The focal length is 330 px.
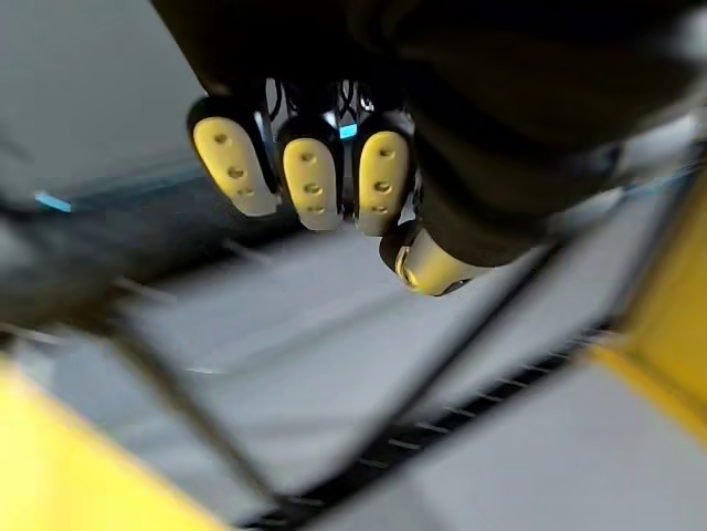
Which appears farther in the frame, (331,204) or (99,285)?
(99,285)

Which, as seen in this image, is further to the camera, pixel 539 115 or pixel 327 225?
pixel 327 225

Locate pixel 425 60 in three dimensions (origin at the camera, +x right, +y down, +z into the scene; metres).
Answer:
(0.010, -0.034, 0.053)

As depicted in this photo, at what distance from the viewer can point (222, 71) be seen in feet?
0.245

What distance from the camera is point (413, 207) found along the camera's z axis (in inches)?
4.46

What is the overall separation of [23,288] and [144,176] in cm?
11.2

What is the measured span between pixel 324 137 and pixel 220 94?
0.027m

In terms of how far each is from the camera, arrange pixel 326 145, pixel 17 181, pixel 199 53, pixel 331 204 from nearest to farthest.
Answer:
pixel 199 53 → pixel 326 145 → pixel 331 204 → pixel 17 181

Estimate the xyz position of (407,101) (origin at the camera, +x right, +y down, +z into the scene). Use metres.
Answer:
(0.008, -0.033, 0.063)

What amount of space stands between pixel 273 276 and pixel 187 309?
3.11 inches

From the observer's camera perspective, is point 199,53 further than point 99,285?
No

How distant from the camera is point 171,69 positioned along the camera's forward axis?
0.222 meters

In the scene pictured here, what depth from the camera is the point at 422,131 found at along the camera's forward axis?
2.53 inches

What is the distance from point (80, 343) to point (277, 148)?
0.251 m

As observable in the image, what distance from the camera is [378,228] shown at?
0.422ft

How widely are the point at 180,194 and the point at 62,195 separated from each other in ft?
0.263

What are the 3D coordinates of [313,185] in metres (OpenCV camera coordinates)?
(-0.016, -0.029, 0.105)

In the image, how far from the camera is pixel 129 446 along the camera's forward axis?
30.5 cm

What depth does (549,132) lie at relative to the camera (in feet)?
0.162

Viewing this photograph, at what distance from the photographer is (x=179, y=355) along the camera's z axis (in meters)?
0.318

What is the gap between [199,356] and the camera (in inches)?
12.92

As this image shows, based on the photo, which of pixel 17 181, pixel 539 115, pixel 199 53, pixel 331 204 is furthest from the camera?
pixel 17 181

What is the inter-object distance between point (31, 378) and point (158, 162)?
0.182 m
